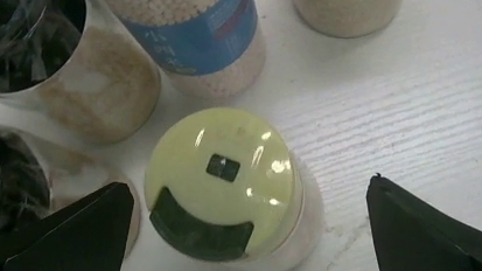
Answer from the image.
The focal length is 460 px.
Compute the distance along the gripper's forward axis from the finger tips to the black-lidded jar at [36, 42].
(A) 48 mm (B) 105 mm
A
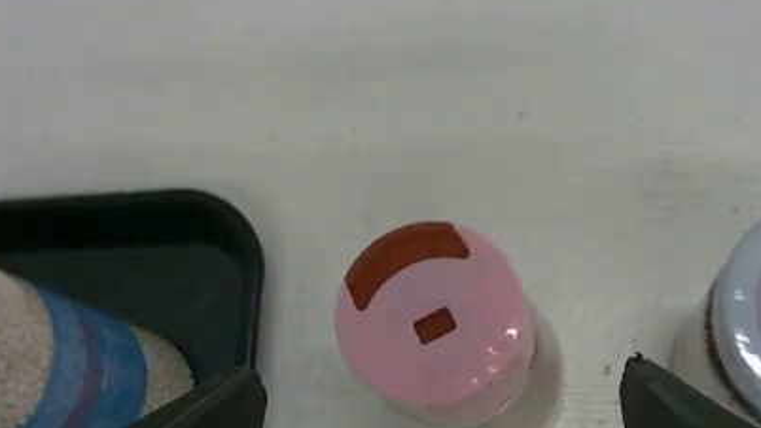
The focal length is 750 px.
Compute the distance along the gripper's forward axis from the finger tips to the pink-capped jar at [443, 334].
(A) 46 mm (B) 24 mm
B
